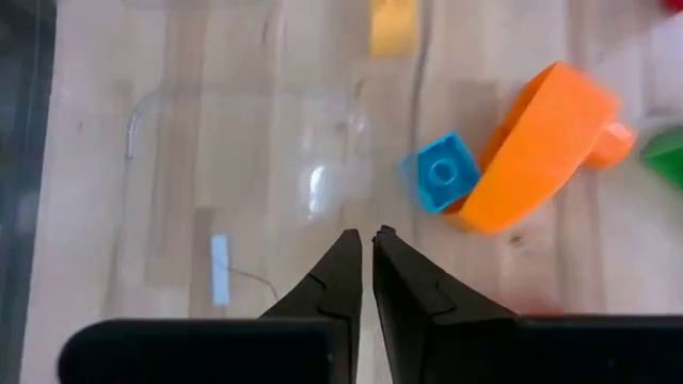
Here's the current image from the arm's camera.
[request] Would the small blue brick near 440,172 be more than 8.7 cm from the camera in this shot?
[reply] Yes
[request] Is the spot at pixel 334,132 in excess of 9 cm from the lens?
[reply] Yes
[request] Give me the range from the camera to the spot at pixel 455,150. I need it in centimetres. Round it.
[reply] 18 cm
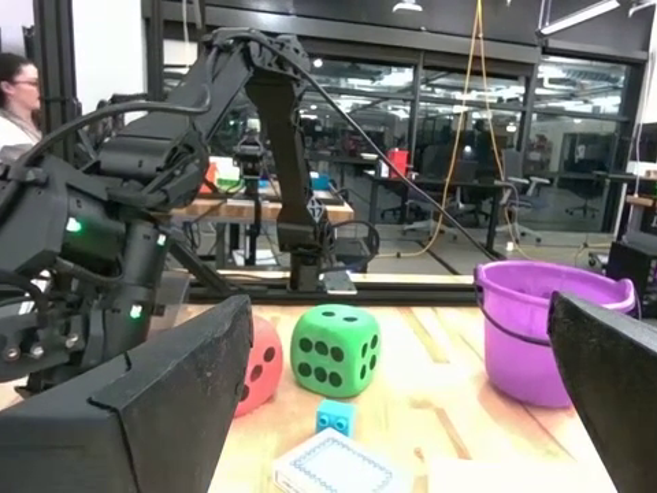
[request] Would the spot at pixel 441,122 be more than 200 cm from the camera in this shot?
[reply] Yes
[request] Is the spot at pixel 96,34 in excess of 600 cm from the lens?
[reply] No
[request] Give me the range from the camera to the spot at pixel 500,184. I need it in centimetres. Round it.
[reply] 379 cm
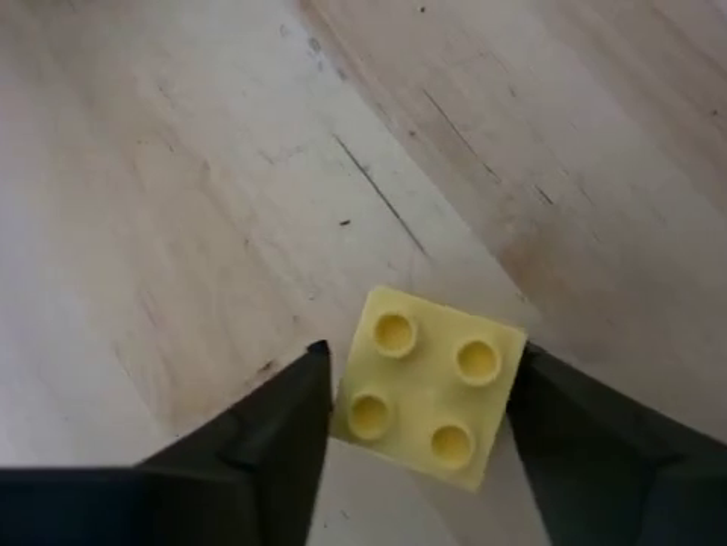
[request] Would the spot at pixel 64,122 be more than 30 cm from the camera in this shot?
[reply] No
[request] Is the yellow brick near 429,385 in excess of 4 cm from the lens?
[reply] Yes
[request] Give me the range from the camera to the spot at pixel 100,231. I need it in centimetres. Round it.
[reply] 13 cm
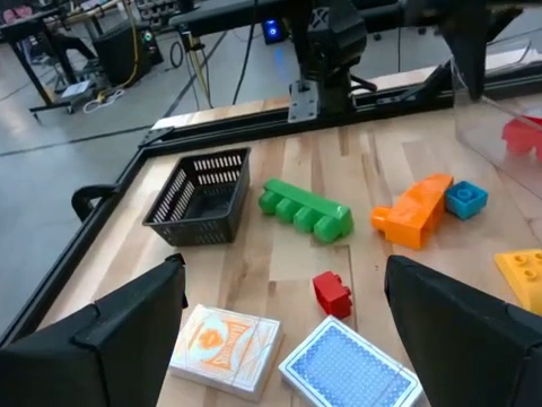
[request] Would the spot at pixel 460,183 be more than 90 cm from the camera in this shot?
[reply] No
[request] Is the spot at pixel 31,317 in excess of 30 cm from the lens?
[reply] Yes
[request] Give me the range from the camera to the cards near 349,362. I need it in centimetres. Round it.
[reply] 28 cm
